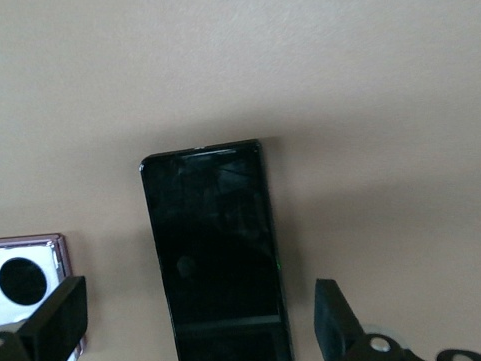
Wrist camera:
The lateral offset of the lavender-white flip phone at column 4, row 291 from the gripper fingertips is 5 inches left.
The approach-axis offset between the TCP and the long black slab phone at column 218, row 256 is 2 inches.
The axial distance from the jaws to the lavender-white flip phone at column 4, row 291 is 3 inches.
